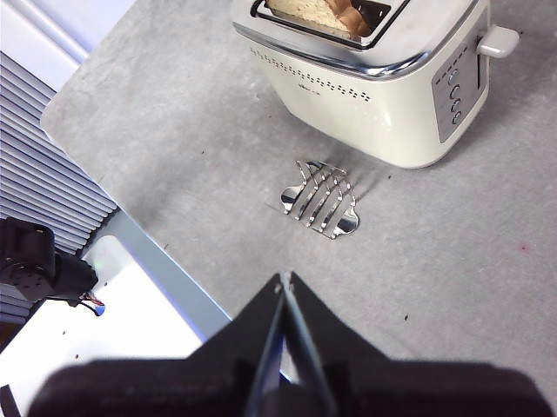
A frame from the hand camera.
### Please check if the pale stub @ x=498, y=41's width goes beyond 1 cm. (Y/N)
Y.

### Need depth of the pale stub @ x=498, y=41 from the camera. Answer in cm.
33.0

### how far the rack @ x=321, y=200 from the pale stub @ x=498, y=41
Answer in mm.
244

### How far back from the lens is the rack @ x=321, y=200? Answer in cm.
48.7

